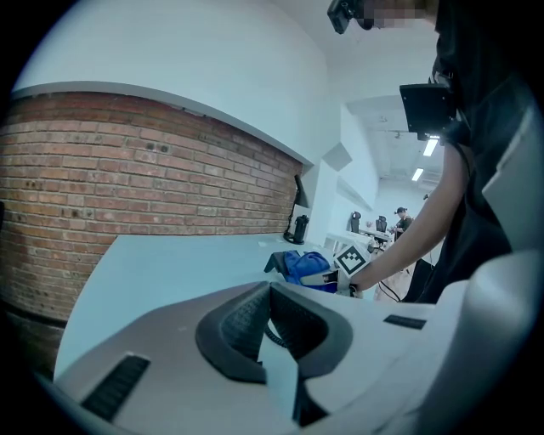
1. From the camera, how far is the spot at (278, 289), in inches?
3.6 in
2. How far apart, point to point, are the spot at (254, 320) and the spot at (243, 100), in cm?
85.7 cm
